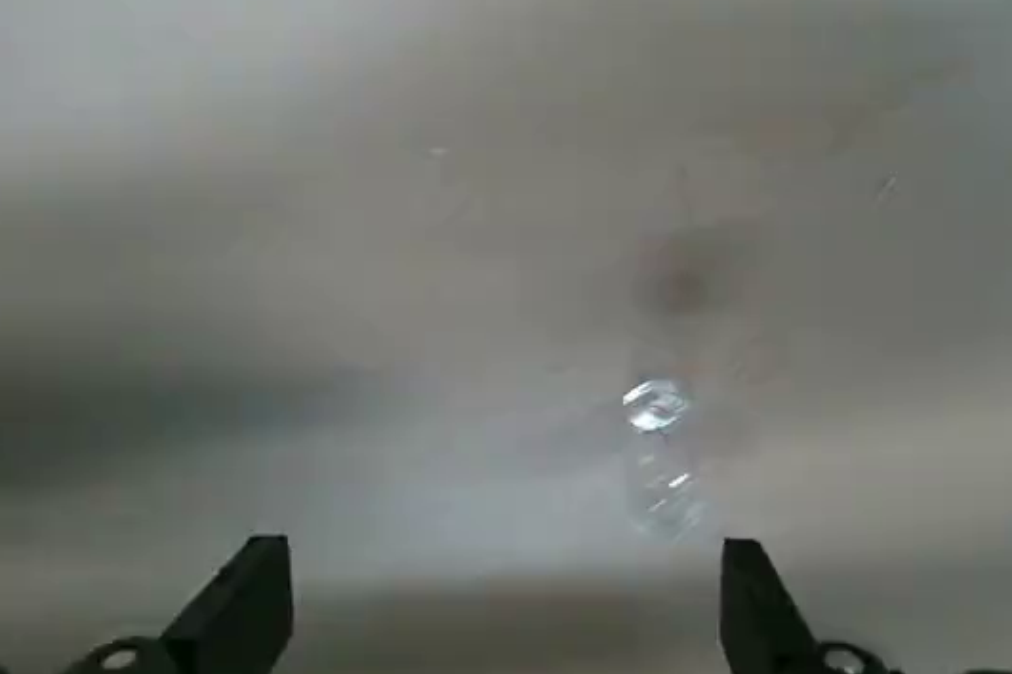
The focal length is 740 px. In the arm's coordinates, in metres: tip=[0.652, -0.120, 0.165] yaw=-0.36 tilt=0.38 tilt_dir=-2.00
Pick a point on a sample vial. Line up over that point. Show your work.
Sample vial: pixel (664, 454)
Where the gripper would land: (546, 235)
Offset right in the image ≈ 0.055 m
Offset up in the image ≈ -0.113 m
Image right, in the arm's axes = (cos(yaw), sin(yaw)) = (cos(-0.36), sin(-0.36)) = (0.936, -0.352)
Image up, in the arm's axes = (-sin(yaw), cos(yaw)) = (0.352, 0.936)
Move = offset right * image right + offset up * image up = 0.055 * (0.936, -0.352) + (-0.113) * (0.352, 0.936) = (0.012, -0.125) m
Target = tip + move = (0.652, -0.120) + (0.012, -0.125) = (0.664, -0.245) m
Length of the move = sqrt(0.012^2 + (-0.125)^2) = 0.126 m
Already lined up (within 0.02 m)? 0.126 >= 0.02, so no
